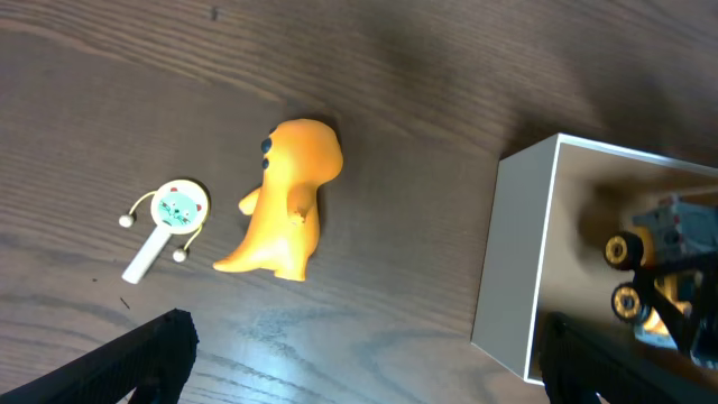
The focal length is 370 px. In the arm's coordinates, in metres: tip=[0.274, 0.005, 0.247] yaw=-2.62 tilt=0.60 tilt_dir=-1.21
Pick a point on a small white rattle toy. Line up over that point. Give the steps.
Small white rattle toy: at (181, 200)
Where the gripper would land: (331, 273)
Offset right in the picture ~ -0.140 m
Offset up in the picture ~ 0.067 m
Picture right, in the arm's axes = (cos(yaw), sin(yaw)) = (cos(-2.62), sin(-2.62)) = (-0.867, -0.498)
Picture up, in the arm's axes = (-sin(yaw), cos(yaw)) = (0.498, -0.867)
Move = offset right * picture right + offset up * picture up = -0.140 * (-0.867, -0.498) + 0.067 * (0.498, -0.867) = (0.155, 0.012) m
Goal = tip + move = (0.274, 0.005) + (0.155, 0.012) = (0.429, 0.017) m
Distance to move = sqrt(0.155**2 + 0.012**2) = 0.155 m
Lined up already (within 0.02 m)? 0.155 >= 0.02, so no
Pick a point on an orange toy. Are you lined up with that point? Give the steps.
Orange toy: at (303, 162)
Where the gripper would land: (331, 273)
Offset right in the picture ~ -0.026 m
Offset up in the picture ~ 0.093 m
Picture right, in the arm's axes = (cos(yaw), sin(yaw)) = (cos(-2.62), sin(-2.62)) = (-0.867, -0.498)
Picture up, in the arm's axes = (-sin(yaw), cos(yaw)) = (0.498, -0.867)
Move = offset right * picture right + offset up * picture up = -0.026 * (-0.867, -0.498) + 0.093 * (0.498, -0.867) = (0.069, -0.068) m
Goal = tip + move = (0.274, 0.005) + (0.069, -0.068) = (0.343, -0.063) m
Distance to move = sqrt(0.069**2 + (-0.068)**2) = 0.097 m
Lined up (within 0.02 m)? 0.097 >= 0.02, so no
